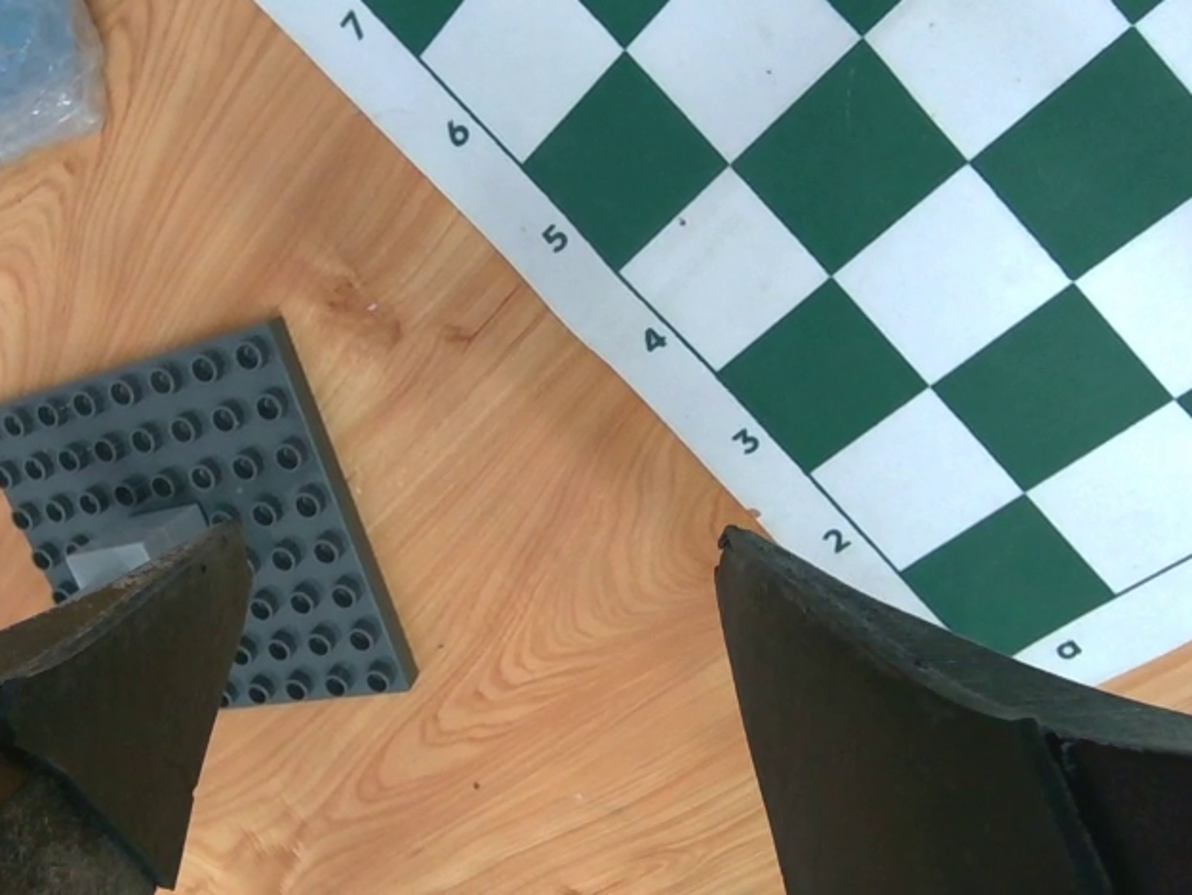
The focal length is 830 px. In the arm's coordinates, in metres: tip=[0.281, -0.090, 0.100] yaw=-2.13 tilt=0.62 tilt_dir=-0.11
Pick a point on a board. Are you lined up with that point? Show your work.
Board: pixel (886, 208)
Going straight down, the gripper lands at: (577, 406)
Gap right in the image ≈ 0.071 m
Gap up in the image ≈ 0.056 m
Image right, in the arm's axes = (cos(yaw), sin(yaw)) = (cos(-2.13), sin(-2.13)) = (-0.531, -0.848)
Image up, in the arm's axes = (-sin(yaw), cos(yaw)) = (0.848, -0.531)
Move = gap right * image right + gap up * image up = 0.071 * (-0.531, -0.848) + 0.056 * (0.848, -0.531) = (0.010, -0.090) m
Target = tip + move = (0.281, -0.090) + (0.010, -0.090) = (0.291, -0.180) m
Distance to move = sqrt(0.010^2 + (-0.090)^2) = 0.091 m
Lined up (within 0.02 m)? 0.091 >= 0.02, so no
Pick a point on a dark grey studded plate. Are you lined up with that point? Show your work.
Dark grey studded plate: pixel (185, 429)
Going straight down, the gripper lands at: (577, 406)
Gap right in the image ≈ -0.121 m
Gap up in the image ≈ -0.016 m
Image right, in the arm's axes = (cos(yaw), sin(yaw)) = (cos(-2.13), sin(-2.13)) = (-0.531, -0.848)
Image up, in the arm's axes = (-sin(yaw), cos(yaw)) = (0.848, -0.531)
Move = gap right * image right + gap up * image up = -0.121 * (-0.531, -0.848) + (-0.016) * (0.848, -0.531) = (0.051, 0.111) m
Target = tip + move = (0.281, -0.090) + (0.051, 0.111) = (0.332, 0.021) m
Distance to move = sqrt(0.051^2 + 0.111^2) = 0.122 m
Lined up (within 0.02 m)? 0.122 >= 0.02, so no
